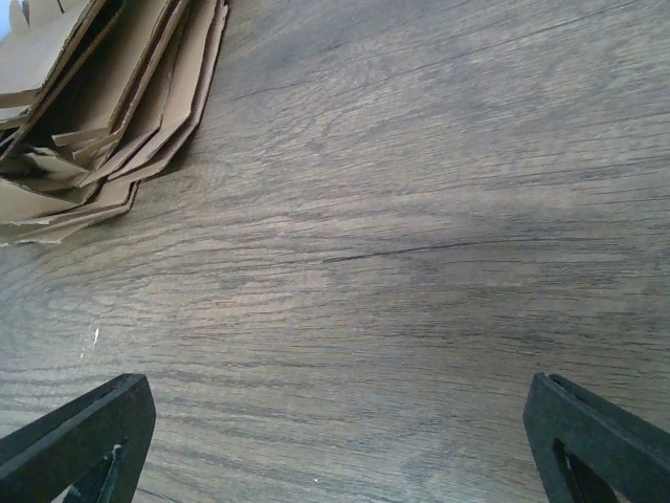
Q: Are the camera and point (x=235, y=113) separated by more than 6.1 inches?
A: Yes.
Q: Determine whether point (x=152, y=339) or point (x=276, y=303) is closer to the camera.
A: Point (x=276, y=303).
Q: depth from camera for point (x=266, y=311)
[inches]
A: 8.7 inches.
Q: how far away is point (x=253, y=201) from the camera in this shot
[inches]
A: 10.2 inches.
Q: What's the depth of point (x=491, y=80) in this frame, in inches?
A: 8.0 inches.
